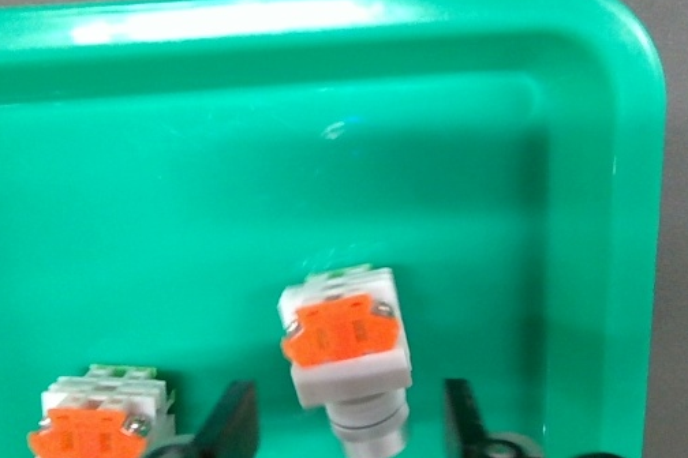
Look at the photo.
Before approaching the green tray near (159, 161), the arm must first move 0.065 m to the left and 0.084 m up.
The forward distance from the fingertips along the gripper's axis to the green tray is 0.019 m.
